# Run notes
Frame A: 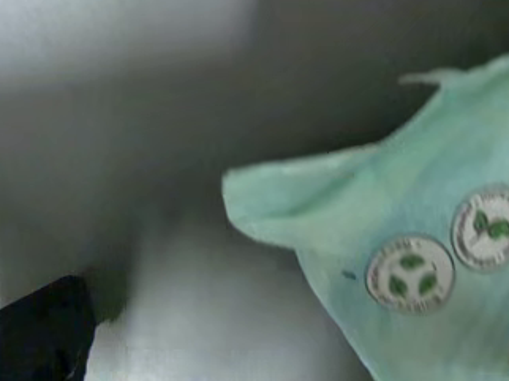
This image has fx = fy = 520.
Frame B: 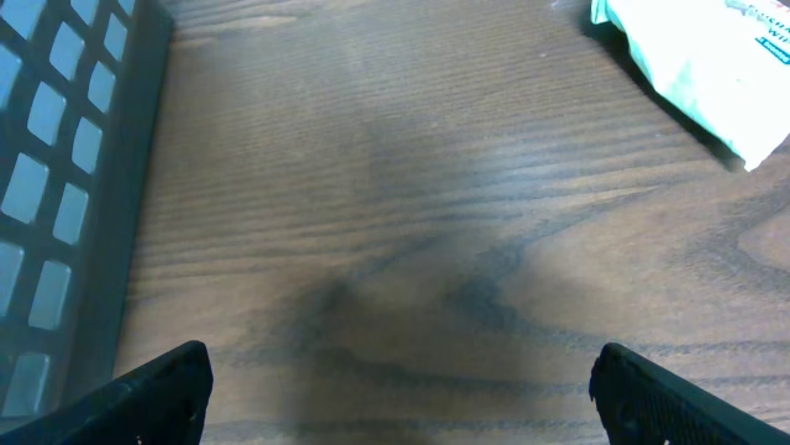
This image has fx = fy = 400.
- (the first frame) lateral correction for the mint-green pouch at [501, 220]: Right 2.9 cm
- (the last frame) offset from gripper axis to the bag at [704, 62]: Right 14.0 cm, then up 5.8 cm
